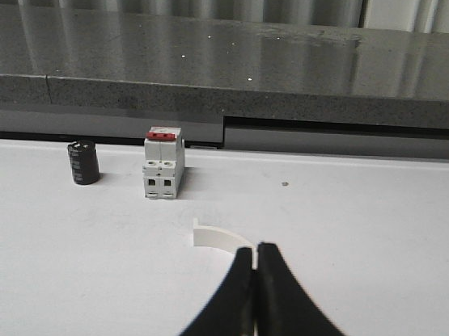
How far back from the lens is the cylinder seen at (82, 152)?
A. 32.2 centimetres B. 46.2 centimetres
B

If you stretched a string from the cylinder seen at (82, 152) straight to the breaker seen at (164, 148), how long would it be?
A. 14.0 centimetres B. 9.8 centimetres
B

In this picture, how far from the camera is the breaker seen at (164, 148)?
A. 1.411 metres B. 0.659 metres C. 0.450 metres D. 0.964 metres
C

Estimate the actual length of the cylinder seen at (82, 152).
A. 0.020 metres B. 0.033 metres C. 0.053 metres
C

